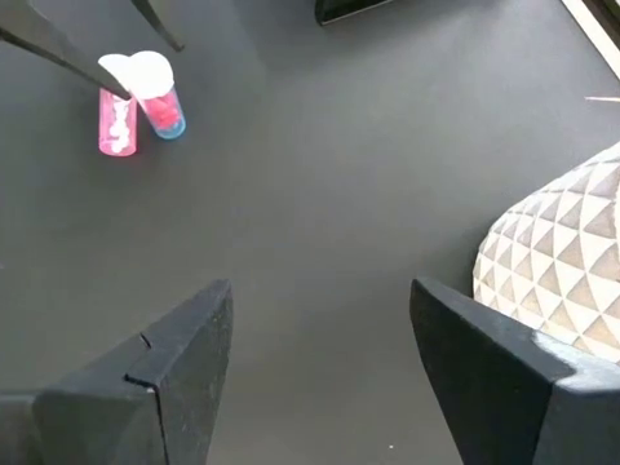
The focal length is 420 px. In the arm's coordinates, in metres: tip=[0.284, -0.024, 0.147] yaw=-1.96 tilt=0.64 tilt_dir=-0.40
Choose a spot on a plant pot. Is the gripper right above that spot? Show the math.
Plant pot: pixel (557, 273)
Where the gripper would land: (308, 332)
Offset right in the image ~ 0.107 m
Offset up in the image ~ 0.021 m
Image right, in the arm's axes = (cos(yaw), sin(yaw)) = (cos(-1.96), sin(-1.96)) = (-0.379, -0.925)
Image up, in the arm's axes = (-sin(yaw), cos(yaw)) = (0.925, -0.379)
Move = offset right * image right + offset up * image up = 0.107 * (-0.379, -0.925) + 0.021 * (0.925, -0.379) = (-0.021, -0.107) m
Goal = tip + move = (0.284, -0.024) + (-0.021, -0.107) = (0.263, -0.131) m
Length of the move = sqrt((-0.021)**2 + (-0.107)**2) = 0.109 m
Lined up (within 0.02 m)? 0.109 >= 0.02, so no
